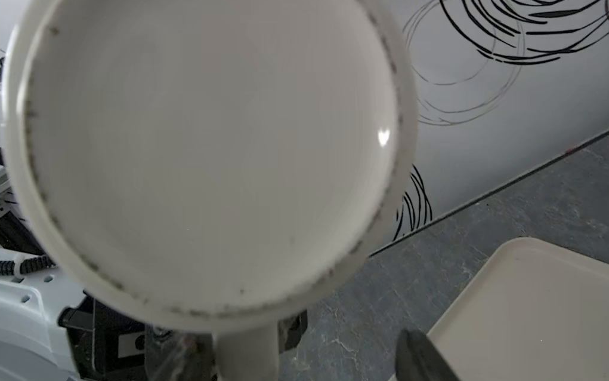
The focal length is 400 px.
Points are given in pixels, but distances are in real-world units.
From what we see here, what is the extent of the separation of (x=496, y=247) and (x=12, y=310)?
51.7 cm

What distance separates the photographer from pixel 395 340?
52.4 cm

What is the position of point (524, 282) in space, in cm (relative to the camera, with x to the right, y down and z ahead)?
(25.2, 9.4, 48.2)

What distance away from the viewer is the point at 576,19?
56.0 centimetres

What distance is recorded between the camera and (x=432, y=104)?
61.6cm

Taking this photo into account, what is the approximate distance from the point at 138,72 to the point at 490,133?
0.655m

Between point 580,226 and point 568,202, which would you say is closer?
point 580,226

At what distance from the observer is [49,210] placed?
0.071 meters

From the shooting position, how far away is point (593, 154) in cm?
55.6

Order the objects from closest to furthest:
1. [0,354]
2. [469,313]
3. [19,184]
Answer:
[19,184] < [0,354] < [469,313]

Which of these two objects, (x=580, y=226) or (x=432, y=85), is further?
(x=432, y=85)

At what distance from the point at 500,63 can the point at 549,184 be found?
17.7 centimetres

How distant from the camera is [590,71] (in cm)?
59.4

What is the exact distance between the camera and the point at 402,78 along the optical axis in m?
0.080

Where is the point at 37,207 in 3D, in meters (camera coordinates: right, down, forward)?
(-0.046, 0.002, 0.071)

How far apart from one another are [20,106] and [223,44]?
3.6cm

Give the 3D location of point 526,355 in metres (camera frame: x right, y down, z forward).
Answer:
(0.219, 0.148, 0.427)

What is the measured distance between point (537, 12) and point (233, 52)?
63.5cm

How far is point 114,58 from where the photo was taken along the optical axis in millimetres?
72

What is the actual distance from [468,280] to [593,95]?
0.354 metres

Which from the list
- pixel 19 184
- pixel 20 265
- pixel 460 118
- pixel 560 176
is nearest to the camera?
pixel 19 184

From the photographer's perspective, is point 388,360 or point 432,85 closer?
point 388,360

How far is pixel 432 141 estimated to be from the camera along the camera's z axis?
0.643 m
